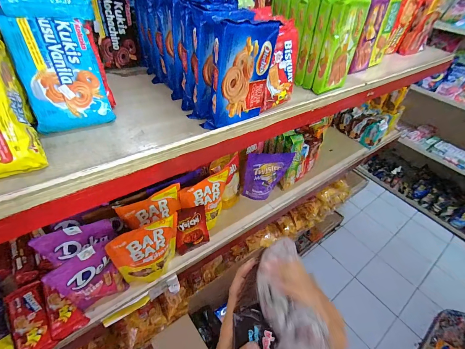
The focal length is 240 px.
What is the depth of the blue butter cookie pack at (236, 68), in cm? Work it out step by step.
Edge pixels: (248, 20), (234, 123)
Physical size ≈ 18.1 cm
Size in pixels = √((248 − 234)² + (123 − 20)²) = 104 px
Depth = focal length × physical size / size in pixels = 240 × 18.1 / 104 = 41.8 cm
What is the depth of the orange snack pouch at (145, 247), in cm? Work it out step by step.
Edge pixels: (105, 252), (177, 223)
Physical size ≈ 18.3 cm
Size in pixels = √((177 − 105)² + (252 − 223)²) = 78 px
Depth = focal length × physical size / size in pixels = 240 × 18.3 / 78 = 56.3 cm
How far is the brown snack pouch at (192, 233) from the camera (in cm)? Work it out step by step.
Edge pixels: (186, 208), (186, 253)
Physical size ≈ 12.9 cm
Size in pixels = 253 − 208 = 45 px
Depth = focal length × physical size / size in pixels = 240 × 12.9 / 45 = 68.8 cm
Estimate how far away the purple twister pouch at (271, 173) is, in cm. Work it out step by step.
Edge pixels: (243, 165), (290, 165)
Physical size ≈ 16.1 cm
Size in pixels = 290 − 243 = 47 px
Depth = focal length × physical size / size in pixels = 240 × 16.1 / 47 = 82.2 cm
